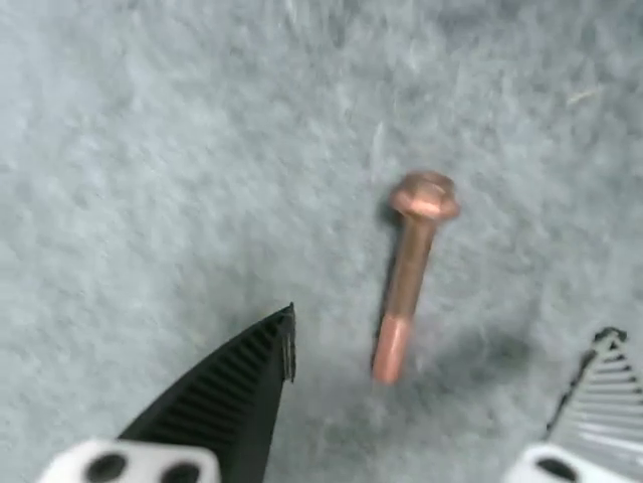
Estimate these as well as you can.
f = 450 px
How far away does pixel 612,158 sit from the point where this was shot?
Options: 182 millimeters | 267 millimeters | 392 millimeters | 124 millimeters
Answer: 124 millimeters
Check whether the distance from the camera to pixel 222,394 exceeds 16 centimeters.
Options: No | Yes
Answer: No
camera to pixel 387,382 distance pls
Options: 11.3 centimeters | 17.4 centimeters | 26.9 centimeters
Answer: 17.4 centimeters
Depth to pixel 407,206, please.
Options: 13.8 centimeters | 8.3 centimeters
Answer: 13.8 centimeters
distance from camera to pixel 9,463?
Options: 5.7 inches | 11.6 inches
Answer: 11.6 inches
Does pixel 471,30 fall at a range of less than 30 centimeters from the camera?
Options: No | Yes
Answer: Yes
